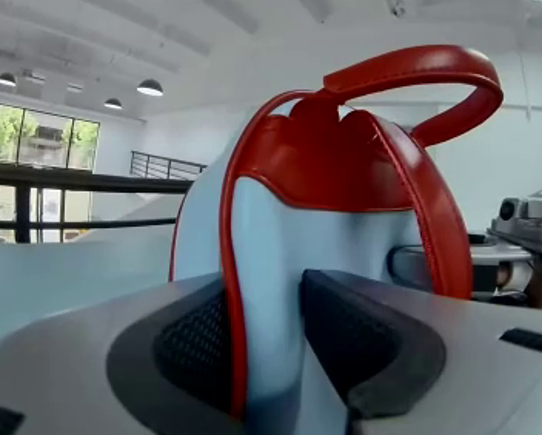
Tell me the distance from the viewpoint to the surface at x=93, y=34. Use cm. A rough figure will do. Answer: 310 centimetres
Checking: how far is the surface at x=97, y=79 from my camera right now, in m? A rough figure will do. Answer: 4.84 metres
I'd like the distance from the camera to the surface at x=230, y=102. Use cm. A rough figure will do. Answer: 405 centimetres
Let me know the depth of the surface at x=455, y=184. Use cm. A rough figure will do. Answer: 226 centimetres
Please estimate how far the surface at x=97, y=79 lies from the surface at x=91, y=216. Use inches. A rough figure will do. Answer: 174 inches
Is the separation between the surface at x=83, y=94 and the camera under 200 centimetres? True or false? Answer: False
